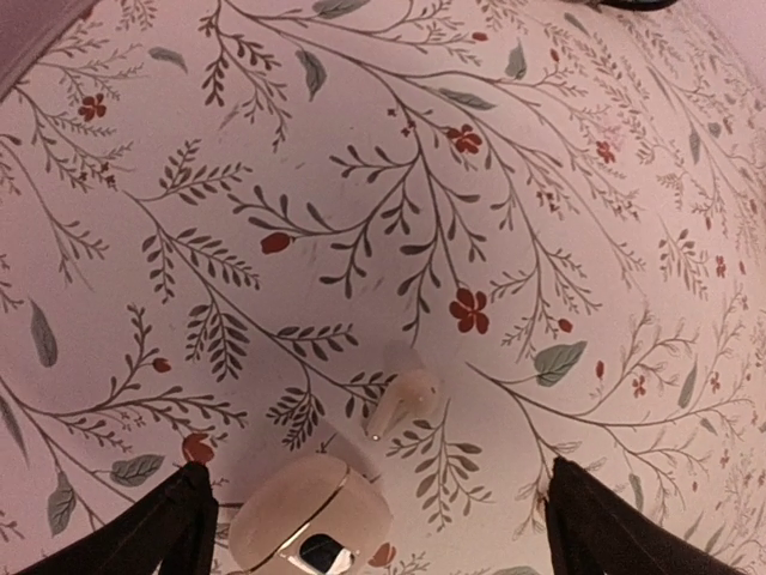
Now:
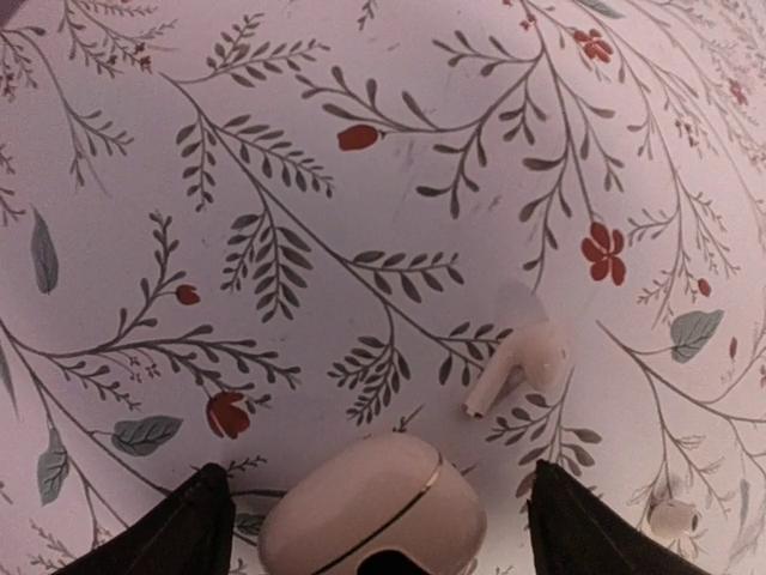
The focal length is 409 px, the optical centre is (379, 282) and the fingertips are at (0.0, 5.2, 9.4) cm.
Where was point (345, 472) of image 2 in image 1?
[284, 483]
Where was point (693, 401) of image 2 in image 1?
[564, 415]
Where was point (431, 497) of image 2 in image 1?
[343, 494]
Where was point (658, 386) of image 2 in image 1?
[527, 406]
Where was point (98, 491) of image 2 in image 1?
[101, 518]
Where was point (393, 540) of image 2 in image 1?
[321, 527]
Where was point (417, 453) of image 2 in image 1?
[331, 466]
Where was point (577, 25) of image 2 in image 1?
[451, 124]
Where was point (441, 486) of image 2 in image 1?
[350, 487]
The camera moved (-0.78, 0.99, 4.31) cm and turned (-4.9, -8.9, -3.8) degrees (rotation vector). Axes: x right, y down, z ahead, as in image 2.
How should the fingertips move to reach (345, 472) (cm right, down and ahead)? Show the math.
Match in image 1: (284, 483)
Lens distortion: too large to triangulate
Depth by eye: about 8.6 cm
Right of the camera: about -0.8 cm
Down from the camera: about 4.3 cm
Offset = (right, down, depth) - fingertips = (-0.8, 4.3, 8.6) - (0.0, 5.2, 9.4) = (-0.8, -0.9, -0.8) cm
Would closing now pinch that exact spot? maybe
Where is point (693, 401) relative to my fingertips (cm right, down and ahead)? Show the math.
Match in image 1: (564, 415)
Lens distortion: too large to triangulate
Depth by eye: about 11.2 cm
Right of the camera: about 11.2 cm
Down from the camera: about 4.3 cm
Offset = (right, down, depth) - fingertips = (11.2, 4.3, 11.2) - (0.0, 5.2, 9.4) = (11.2, -0.9, 1.8) cm
Would closing now pinch that exact spot? no
